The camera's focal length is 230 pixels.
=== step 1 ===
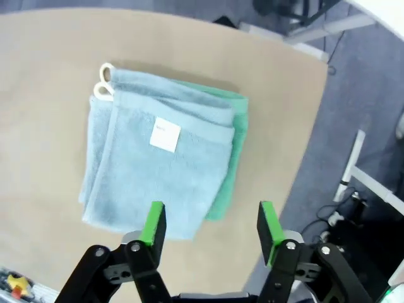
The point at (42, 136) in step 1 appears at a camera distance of 29 centimeters.
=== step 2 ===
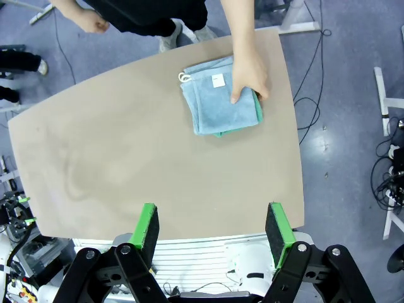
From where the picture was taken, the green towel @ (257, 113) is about 59 centimeters away.
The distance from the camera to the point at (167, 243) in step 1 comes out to 36 centimeters.
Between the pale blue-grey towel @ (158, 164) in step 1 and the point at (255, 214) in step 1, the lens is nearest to the pale blue-grey towel @ (158, 164) in step 1.
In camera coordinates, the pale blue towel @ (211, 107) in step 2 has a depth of 61 centimeters.
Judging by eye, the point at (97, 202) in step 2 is 78 centimeters from the camera.
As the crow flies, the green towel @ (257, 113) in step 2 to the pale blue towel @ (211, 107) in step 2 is 13 centimeters.
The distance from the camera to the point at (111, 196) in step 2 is 76 centimeters.
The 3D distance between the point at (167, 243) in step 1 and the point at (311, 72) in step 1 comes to 35 centimeters.
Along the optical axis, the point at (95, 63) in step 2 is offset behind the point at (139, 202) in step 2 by 85 centimeters.
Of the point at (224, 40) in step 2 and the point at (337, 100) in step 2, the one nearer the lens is the point at (224, 40) in step 2.
